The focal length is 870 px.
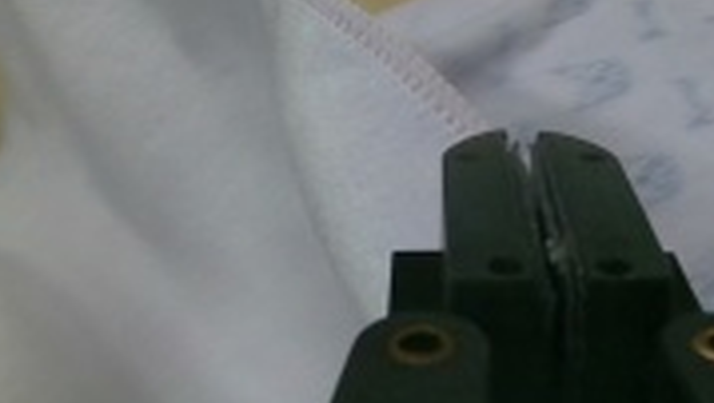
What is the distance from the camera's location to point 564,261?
0.083 m

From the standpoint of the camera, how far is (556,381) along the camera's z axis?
0.082 m

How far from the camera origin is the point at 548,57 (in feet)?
1.076

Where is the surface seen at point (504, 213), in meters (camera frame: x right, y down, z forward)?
(0.015, 0.001, 0.089)

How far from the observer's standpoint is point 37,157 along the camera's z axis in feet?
1.257

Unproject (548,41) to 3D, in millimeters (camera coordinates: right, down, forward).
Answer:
(76, -63, 334)

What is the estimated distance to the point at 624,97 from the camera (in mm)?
298

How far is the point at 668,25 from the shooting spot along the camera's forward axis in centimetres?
31.6

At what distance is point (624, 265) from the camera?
0.079 metres

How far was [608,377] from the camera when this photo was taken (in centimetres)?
7.7

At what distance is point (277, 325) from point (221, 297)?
24 mm

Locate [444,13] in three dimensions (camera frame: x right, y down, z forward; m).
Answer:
(0.038, -0.081, 0.368)

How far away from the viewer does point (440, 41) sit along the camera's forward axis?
351mm
